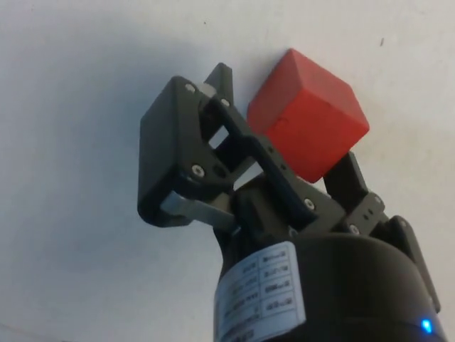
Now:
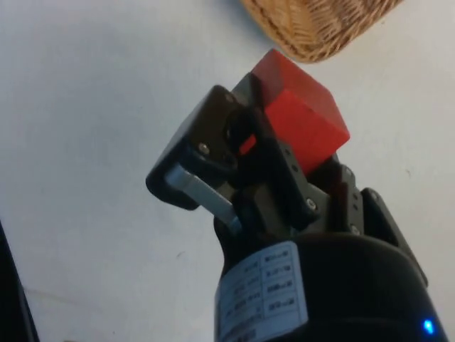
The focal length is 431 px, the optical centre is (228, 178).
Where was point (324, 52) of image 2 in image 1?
out of view
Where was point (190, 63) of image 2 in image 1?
out of view
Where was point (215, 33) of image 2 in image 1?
out of view
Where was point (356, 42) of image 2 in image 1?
out of view
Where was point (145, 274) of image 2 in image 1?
[170, 304]
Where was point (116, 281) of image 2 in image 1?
[125, 308]
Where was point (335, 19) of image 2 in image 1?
out of view
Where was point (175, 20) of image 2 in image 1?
out of view
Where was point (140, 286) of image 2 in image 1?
[160, 319]
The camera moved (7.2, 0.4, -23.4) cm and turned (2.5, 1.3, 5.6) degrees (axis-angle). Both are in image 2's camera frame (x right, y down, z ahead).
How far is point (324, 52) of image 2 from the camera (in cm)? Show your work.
Same point in image 1: out of view, so can't triangulate
Depth by eye ≈ 40.9 cm
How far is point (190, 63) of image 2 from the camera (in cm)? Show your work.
Same point in image 1: out of view, so can't triangulate
Depth by eye ≈ 46.5 cm
